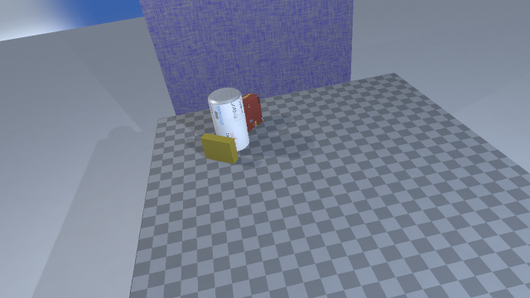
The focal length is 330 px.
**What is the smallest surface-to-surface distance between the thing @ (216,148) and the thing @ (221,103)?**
1 centimeter

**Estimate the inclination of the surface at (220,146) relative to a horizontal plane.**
90°

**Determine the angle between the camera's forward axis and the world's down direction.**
54°

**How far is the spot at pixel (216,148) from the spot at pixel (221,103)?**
9 centimeters

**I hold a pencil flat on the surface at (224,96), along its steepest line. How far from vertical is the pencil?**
89°

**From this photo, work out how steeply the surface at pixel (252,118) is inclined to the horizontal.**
90°

